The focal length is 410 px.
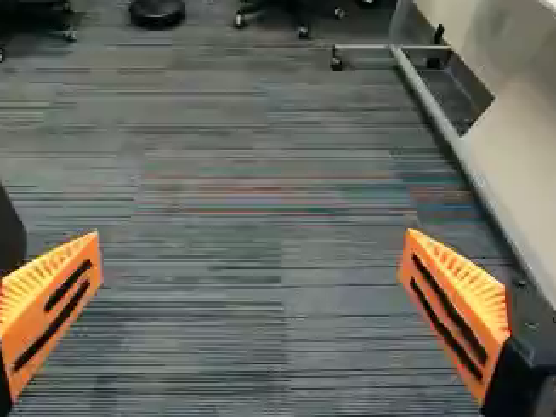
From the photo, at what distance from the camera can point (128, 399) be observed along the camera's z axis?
93.4 cm

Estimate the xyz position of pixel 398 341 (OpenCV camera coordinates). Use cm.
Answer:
(29.2, 31.8, 107.9)

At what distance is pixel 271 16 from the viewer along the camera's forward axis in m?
2.287

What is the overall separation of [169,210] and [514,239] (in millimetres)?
1019

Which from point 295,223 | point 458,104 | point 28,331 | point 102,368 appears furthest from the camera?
point 458,104

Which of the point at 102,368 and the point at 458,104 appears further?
the point at 458,104

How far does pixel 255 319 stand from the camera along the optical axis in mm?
1080

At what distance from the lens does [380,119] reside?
1673 mm

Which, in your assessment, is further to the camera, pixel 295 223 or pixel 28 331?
pixel 295 223

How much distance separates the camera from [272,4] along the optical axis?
235.2 centimetres

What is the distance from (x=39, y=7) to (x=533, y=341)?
8.751 feet

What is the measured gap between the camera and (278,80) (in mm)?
1824

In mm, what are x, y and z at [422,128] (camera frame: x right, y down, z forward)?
(577, -328, 1653)

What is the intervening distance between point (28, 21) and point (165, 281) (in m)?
1.923

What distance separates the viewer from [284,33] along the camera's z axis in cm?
214.4

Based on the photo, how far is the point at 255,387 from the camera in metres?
0.977

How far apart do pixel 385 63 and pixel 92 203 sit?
151.1cm

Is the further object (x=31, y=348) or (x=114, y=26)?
(x=114, y=26)

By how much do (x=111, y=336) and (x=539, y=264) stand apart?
1.140 meters

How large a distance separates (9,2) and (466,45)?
90.02 inches

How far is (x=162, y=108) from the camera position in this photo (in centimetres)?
162.8

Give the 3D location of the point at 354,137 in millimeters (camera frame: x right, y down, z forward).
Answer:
(296, -284, 1588)

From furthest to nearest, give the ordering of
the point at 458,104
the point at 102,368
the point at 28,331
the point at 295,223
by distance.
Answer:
the point at 458,104 > the point at 295,223 > the point at 102,368 > the point at 28,331
